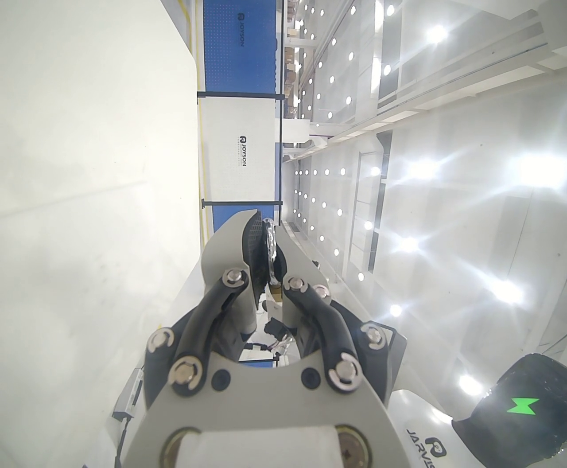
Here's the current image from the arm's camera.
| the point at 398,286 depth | 15.0 ft |
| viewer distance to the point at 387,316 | 15.7 ft |
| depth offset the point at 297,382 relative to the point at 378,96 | -16.0 ft |
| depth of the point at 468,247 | 10.5 ft |
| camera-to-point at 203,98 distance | 8.5 ft |
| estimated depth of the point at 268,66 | 8.3 ft |
